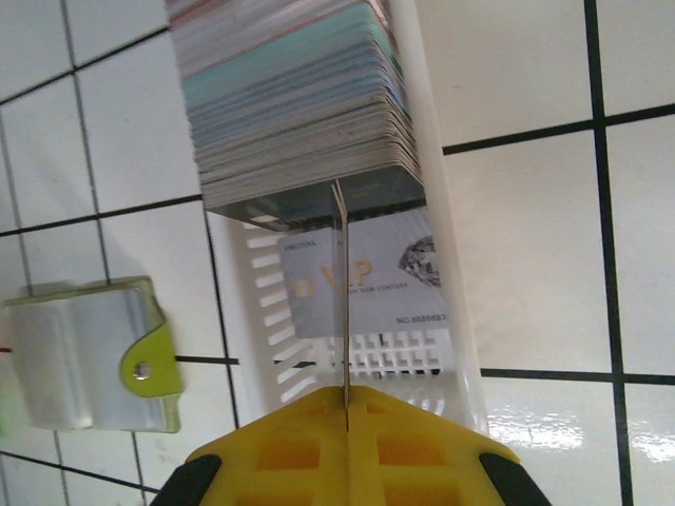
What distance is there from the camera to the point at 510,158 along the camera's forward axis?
0.561 ft

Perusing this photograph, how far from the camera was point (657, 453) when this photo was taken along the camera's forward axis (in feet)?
0.527

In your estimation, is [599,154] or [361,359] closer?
[599,154]

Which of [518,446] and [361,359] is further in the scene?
[361,359]

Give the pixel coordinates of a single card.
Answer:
(340, 286)

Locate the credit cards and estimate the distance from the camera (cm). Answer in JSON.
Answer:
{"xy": [296, 105], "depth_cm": 14.6}

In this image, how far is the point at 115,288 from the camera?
27.8cm

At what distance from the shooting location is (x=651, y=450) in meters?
0.161

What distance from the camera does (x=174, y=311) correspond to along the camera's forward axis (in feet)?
0.875

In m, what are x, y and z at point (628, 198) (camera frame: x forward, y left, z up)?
(0.155, -0.109, 0.022)

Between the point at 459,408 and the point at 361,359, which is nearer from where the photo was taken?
the point at 459,408

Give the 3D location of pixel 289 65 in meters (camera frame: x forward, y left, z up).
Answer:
(0.146, 0.017, 0.067)

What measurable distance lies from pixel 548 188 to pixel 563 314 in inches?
2.04

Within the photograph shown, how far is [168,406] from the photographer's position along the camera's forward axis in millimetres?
273

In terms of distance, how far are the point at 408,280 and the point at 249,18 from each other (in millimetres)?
124

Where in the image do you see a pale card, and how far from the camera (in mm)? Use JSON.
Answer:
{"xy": [385, 286], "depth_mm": 196}

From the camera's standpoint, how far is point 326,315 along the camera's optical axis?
21.5 cm

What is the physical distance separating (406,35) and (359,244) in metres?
0.090

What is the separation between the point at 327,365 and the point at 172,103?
0.582 ft

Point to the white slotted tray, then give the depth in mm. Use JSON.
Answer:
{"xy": [448, 265], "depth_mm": 147}

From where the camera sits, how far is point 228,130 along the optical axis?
0.161m
